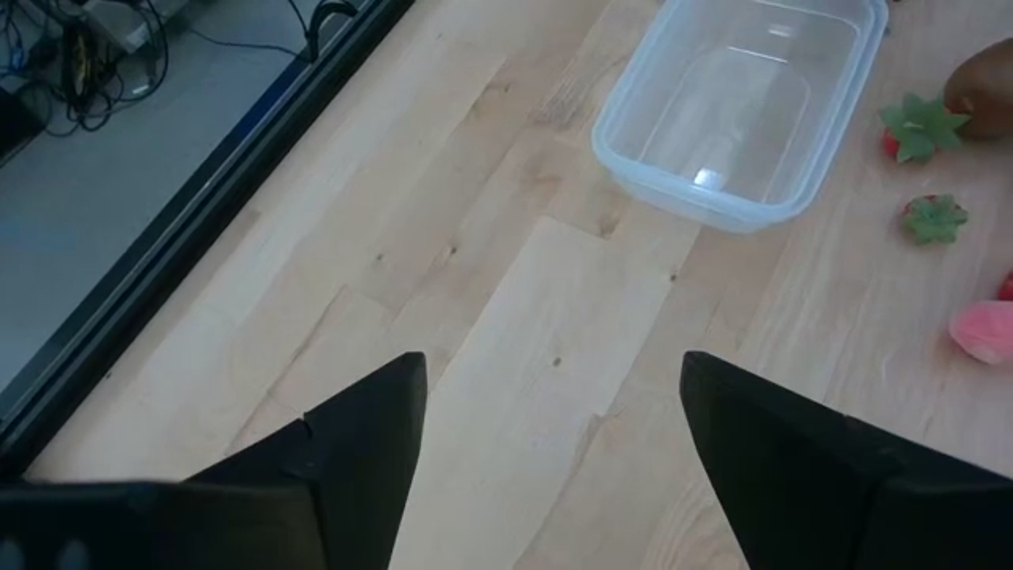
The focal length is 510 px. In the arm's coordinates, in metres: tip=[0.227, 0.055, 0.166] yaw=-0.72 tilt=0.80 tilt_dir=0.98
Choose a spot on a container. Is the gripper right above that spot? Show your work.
Container: at (725, 116)
Going straight down, the gripper lands at: (576, 469)
Gap right in the image: about 0.113 m
Gap up in the image: about 0.221 m
Image right, in the arm's axes = (cos(yaw), sin(yaw)) = (cos(-0.72), sin(-0.72)) = (0.752, -0.659)
Image up, in the arm's axes = (-sin(yaw), cos(yaw)) = (0.659, 0.752)
Move = gap right * image right + gap up * image up = 0.113 * (0.752, -0.659) + 0.221 * (0.659, 0.752) = (0.231, 0.092) m
Goal = tip + move = (0.227, 0.055) + (0.231, 0.092) = (0.458, 0.147) m
Length of the move = sqrt(0.231^2 + 0.092^2) = 0.249 m
Lined up (within 0.02 m)? 0.249 >= 0.02, so no
